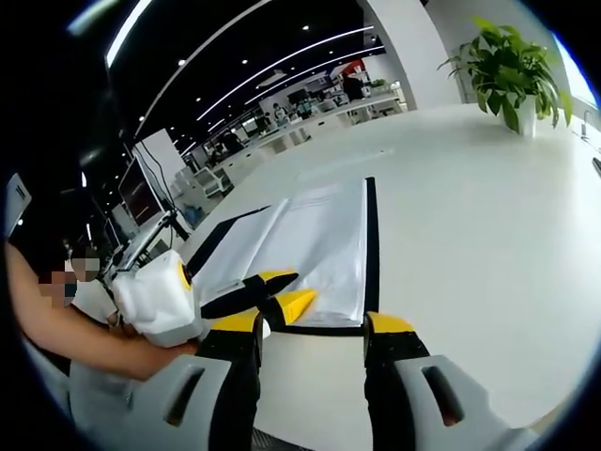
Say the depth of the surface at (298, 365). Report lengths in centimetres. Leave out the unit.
16.1

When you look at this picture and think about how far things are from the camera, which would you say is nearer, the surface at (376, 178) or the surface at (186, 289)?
surface at (186, 289)

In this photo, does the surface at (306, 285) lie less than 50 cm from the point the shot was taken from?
yes

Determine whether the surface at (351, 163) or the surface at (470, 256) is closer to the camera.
surface at (470, 256)

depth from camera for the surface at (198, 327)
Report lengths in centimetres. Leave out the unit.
13.7

